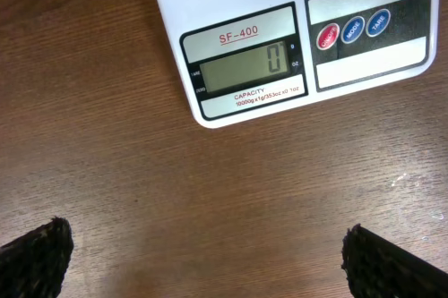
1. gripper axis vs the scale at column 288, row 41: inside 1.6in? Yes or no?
No
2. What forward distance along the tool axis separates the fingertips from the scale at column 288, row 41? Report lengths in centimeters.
Looks like 10.7cm.
